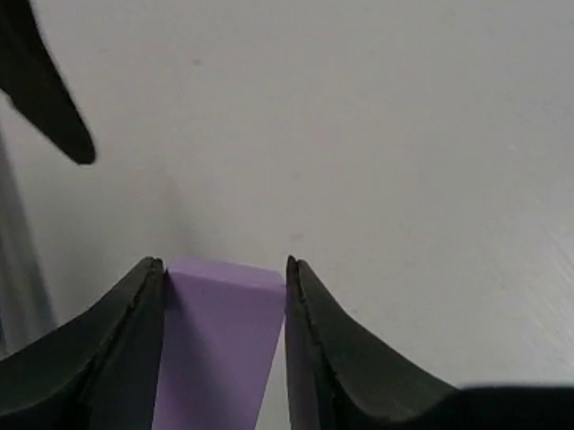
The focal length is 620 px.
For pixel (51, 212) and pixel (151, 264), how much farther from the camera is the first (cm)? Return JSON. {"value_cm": 39.9}
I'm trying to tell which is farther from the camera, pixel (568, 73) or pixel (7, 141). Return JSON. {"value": "pixel (7, 141)"}
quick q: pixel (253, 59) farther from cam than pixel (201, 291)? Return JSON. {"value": true}
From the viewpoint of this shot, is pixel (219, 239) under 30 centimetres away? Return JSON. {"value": false}
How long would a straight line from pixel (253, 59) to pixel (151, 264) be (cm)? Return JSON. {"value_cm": 39.6}
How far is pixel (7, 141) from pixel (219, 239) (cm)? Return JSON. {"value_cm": 28.3}
